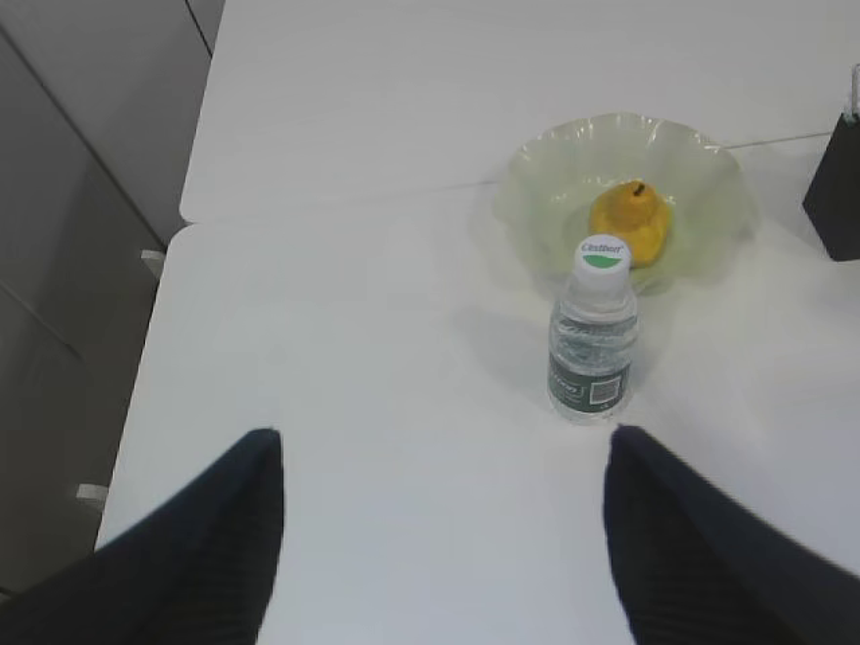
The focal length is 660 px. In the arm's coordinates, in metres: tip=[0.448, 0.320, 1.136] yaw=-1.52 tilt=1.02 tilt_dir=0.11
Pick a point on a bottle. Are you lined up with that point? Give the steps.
Bottle: at (595, 323)
Where the gripper would land, going straight down: below the image
Error right in the image ~ 0.076 m
Error up in the image ~ 0.192 m
Image right, in the arm's axes = (cos(yaw), sin(yaw)) = (cos(-1.52), sin(-1.52)) = (0.051, -0.999)
Image up, in the arm's axes = (-sin(yaw), cos(yaw)) = (0.999, 0.051)
Move = error right * image right + error up * image up = 0.076 * (0.051, -0.999) + 0.192 * (0.999, 0.051) = (0.196, -0.066) m
Target = tip + move = (0.448, 0.320) + (0.196, -0.066) = (0.644, 0.254) m
Length of the move = sqrt(0.196**2 + (-0.066)**2) = 0.207 m
Lined up (within 0.02 m)? 0.207 >= 0.02, so no
